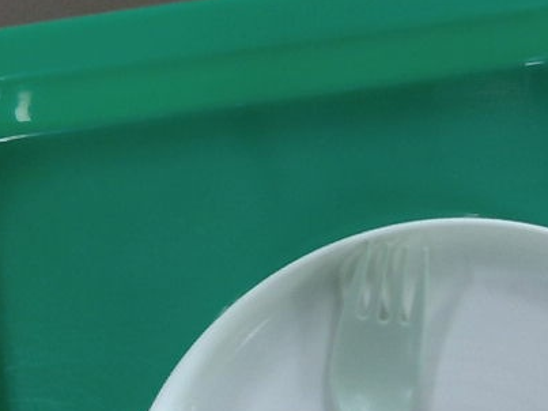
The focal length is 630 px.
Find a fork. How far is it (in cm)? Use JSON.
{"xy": [378, 342], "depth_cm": 18.0}
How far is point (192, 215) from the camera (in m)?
0.192
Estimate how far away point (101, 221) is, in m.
0.192
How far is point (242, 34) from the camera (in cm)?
16.4
